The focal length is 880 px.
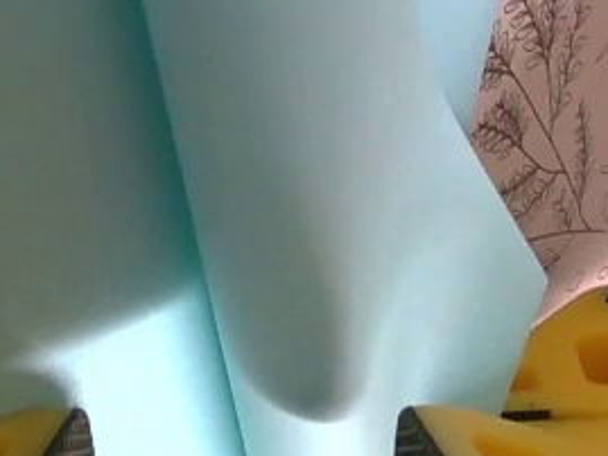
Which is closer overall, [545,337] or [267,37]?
[267,37]

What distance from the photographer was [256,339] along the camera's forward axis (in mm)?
100

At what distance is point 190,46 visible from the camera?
79 millimetres

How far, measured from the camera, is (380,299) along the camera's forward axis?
106mm

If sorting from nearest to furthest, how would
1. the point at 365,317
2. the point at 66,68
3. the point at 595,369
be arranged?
1. the point at 66,68
2. the point at 365,317
3. the point at 595,369

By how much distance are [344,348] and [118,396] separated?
0.084 ft

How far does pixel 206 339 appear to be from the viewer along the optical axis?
0.11 m

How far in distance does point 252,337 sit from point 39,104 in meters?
0.04

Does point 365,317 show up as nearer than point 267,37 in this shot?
No

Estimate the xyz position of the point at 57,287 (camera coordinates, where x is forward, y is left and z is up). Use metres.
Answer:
(0.086, 0.024, -0.006)

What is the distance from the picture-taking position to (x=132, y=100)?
8.4cm

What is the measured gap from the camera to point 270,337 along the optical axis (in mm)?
99

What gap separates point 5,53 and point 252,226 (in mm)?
31

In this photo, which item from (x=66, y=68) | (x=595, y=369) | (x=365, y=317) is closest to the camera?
(x=66, y=68)

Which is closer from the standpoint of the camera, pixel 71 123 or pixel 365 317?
pixel 71 123

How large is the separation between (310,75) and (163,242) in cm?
2.5

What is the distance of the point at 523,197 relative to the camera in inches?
6.39

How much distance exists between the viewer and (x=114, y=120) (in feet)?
0.27

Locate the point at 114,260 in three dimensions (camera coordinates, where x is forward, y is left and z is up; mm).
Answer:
(90, 20, -3)

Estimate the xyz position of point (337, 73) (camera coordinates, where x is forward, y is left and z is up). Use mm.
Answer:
(87, -3, 15)

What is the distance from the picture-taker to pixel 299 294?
96 mm

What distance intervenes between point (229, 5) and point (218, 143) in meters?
0.01
